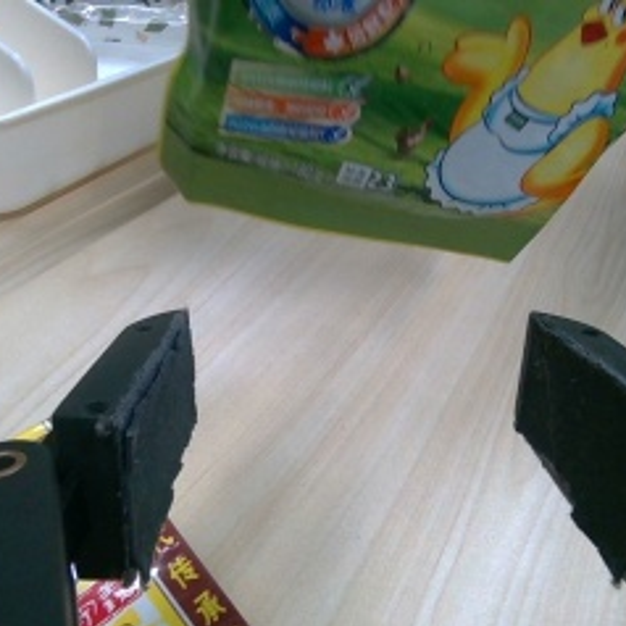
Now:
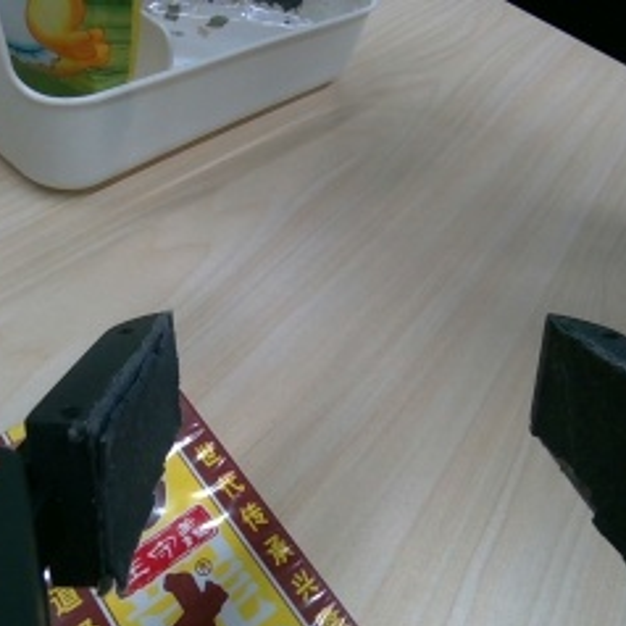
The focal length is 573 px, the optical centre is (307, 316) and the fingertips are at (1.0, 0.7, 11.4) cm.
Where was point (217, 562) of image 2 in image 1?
out of view
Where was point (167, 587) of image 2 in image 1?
out of view
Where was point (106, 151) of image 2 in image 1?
[31, 171]
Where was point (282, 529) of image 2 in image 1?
[214, 584]
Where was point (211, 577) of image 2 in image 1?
out of view
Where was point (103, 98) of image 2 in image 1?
[20, 116]
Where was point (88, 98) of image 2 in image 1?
[3, 117]
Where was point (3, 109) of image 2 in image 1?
out of view
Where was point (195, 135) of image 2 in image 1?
[134, 148]
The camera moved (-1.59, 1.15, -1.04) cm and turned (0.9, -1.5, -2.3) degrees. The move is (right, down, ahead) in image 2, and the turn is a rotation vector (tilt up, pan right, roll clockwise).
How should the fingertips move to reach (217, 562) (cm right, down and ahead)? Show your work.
Same point in image 1: out of view, so can't triangulate
Depth ≈ 14.6 cm
Right of the camera = (x - centre x) · depth / focal length = (217 - 307) · 14.6 / 573 = -2.3 cm
Down from the camera = (y - centre y) · depth / focal length = (562 - 316) · 14.6 / 573 = 6.3 cm
From the fingertips = (right, down, depth) - fingertips = (-2.3, 6.3, 14.6) - (1.0, 0.7, 11.4) = (-3.3, 5.6, 3.2) cm
Between the fingers? no
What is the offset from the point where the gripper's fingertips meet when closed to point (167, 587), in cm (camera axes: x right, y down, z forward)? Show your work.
Same point in image 1: out of view, so can't triangulate
Depth ≈ 13.9 cm
Right of the camera = (x - centre x) · depth / focal length = (167 - 307) · 13.9 / 573 = -3.4 cm
Down from the camera = (y - centre y) · depth / focal length = (587 - 316) · 13.9 / 573 = 6.6 cm
From the fingertips = (right, down, depth) - fingertips = (-3.4, 6.6, 13.9) - (1.0, 0.7, 11.4) = (-4.4, 5.9, 2.5) cm
Between the fingers? no
